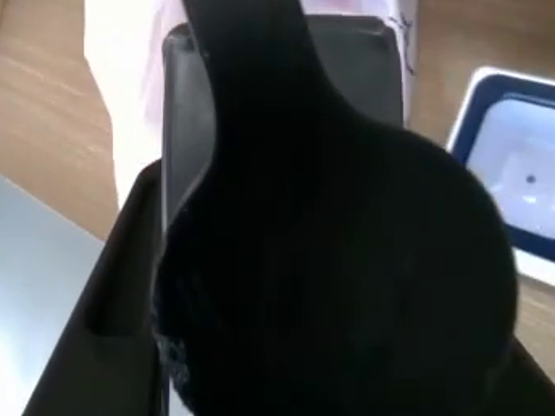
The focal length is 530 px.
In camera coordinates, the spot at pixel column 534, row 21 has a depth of 34 cm.
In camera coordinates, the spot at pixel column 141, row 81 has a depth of 36 cm.
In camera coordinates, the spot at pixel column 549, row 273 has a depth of 32 cm.
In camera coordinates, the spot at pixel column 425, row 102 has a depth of 37 cm.
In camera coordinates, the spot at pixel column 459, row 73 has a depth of 36 cm.
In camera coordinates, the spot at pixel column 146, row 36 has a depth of 35 cm.
